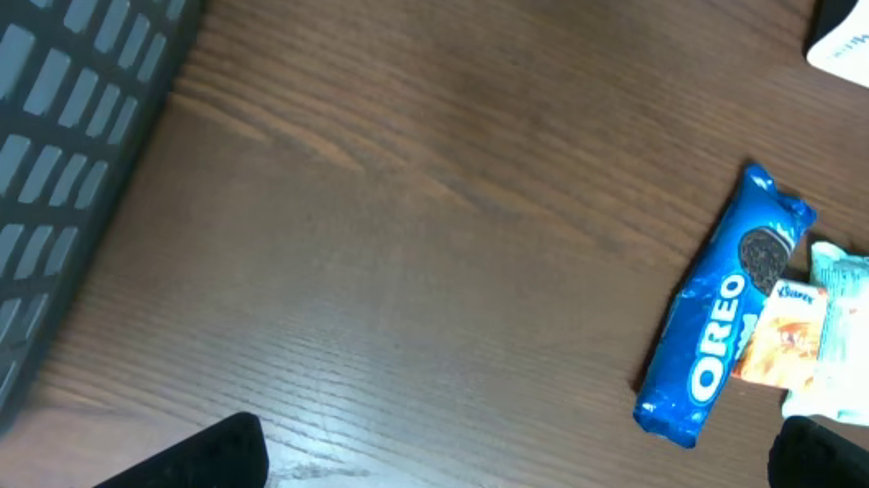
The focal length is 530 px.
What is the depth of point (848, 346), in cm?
35.9
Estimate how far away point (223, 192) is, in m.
0.33
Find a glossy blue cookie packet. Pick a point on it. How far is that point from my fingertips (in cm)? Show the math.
Where the fingertips would meet: at (510, 445), depth ≈ 9.5 cm
Glossy blue cookie packet: at (768, 220), depth ≈ 35.7 cm
Forward = object depth - fingertip depth = 35.7 - 9.5 = 26.2 cm
Right of the fingertips ≈ 17.1 cm
Down from the fingertips ≈ -5.9 cm
Straight-line distance = sqrt(forward^2 + right^2 + down^2) = sqrt(26.2^2 + 17.1^2 + (-5.9)^2) = 31.8 cm
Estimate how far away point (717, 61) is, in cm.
38.4
